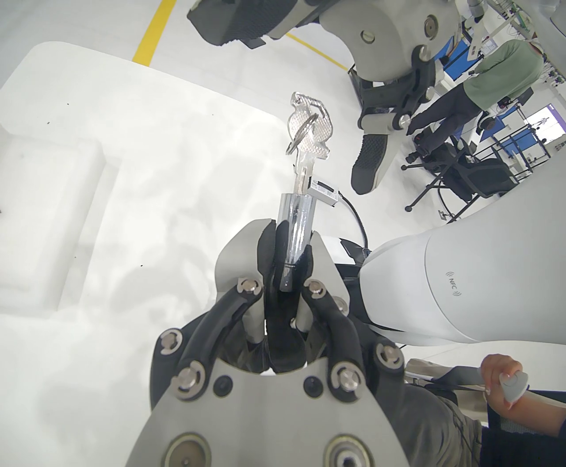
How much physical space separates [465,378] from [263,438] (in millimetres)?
898

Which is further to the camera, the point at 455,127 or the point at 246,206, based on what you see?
the point at 455,127

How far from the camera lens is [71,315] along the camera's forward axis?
0.27 metres

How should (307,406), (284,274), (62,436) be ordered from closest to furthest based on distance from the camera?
(307,406), (284,274), (62,436)

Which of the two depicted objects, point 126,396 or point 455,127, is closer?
point 126,396

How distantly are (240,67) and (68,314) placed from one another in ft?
6.80

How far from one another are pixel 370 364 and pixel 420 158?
3238mm

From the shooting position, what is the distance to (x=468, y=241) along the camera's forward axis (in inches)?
12.29

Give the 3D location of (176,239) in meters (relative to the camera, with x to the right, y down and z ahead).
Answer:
(-0.162, 0.003, 0.363)

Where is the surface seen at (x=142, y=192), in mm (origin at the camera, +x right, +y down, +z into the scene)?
(-225, -79, 363)

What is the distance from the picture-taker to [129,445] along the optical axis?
0.24 m

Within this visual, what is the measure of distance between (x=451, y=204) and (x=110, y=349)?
11.442 ft

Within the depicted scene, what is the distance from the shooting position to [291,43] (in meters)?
2.27

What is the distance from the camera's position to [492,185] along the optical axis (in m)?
1.73

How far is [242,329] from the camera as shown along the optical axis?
83 mm

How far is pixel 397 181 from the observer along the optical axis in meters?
2.16

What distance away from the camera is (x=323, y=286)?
0.09 m

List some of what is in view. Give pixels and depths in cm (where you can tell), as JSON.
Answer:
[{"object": "silver key", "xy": [310, 132], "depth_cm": 10.6}, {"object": "lock", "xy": [296, 223], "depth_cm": 10.6}, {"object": "black cable", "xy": [356, 215]}]
